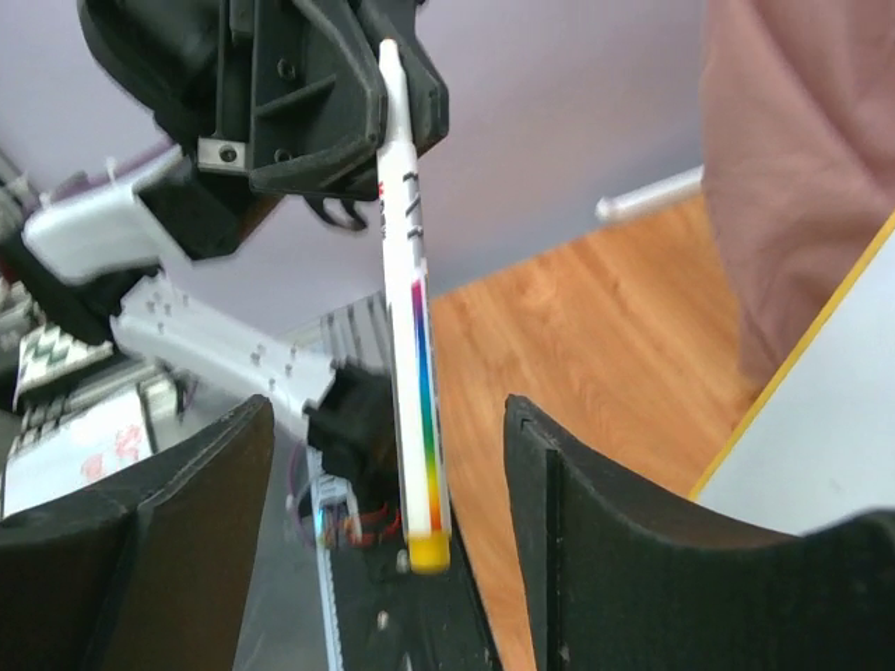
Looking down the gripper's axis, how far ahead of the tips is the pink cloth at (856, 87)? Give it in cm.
30.7 cm
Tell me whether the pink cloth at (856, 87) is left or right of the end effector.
right
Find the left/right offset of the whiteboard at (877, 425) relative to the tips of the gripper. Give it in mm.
right: 264 mm
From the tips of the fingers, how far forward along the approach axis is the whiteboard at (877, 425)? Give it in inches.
3.7 in
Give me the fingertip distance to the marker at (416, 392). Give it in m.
0.019 m
